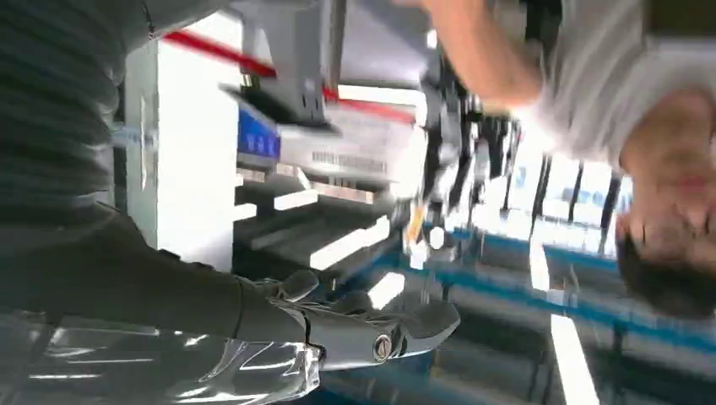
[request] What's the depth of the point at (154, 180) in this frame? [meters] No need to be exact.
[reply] 3.1 metres.
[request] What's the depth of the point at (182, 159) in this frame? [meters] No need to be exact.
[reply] 3.3 metres.
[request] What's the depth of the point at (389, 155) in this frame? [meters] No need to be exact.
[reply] 8.0 metres.
